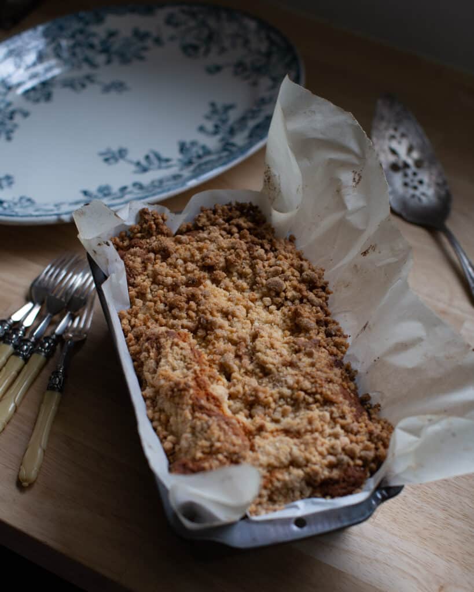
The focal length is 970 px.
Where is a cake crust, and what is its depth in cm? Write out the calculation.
Position in the image: (245, 356)
Edges: (147, 210), (337, 494)
Apparent size = √((337 − 147)² + (494 − 210)²) = 342 px
Actual size ≈ 21.6 cm
Depth = focal length × actual size ÷ apparent size = 970 × 21.6 ÷ 342 = 61.3 cm
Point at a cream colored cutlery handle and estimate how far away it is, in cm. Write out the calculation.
Position in the image: (39, 438)
Edges: (24, 485), (54, 391)
Apparent size = √((54 − 24)² + (485 − 391)²) = 99 px
Actual size ≈ 6.5 cm
Depth = focal length × actual size ÷ apparent size = 970 × 6.5 ÷ 99 = 63.7 cm
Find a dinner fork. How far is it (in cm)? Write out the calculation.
Position in the image: (53, 396)
Edges: (23, 485), (92, 291)
Apparent size = √((92 − 23)² + (485 − 291)²) = 206 px
Actual size ≈ 13.7 cm
Depth = focal length × actual size ÷ apparent size = 970 × 13.7 ÷ 206 = 64.5 cm
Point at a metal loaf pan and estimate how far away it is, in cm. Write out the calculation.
Position in the image: (263, 527)
Edges: (88, 257), (313, 535)
Apparent size = √((313 − 88)² + (535 − 257)²) = 358 px
Actual size ≈ 19.9 cm
Depth = focal length × actual size ÷ apparent size = 970 × 19.9 ÷ 358 = 53.9 cm
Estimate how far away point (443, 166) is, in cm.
86.9
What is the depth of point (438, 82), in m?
0.96
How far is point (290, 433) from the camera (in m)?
0.59
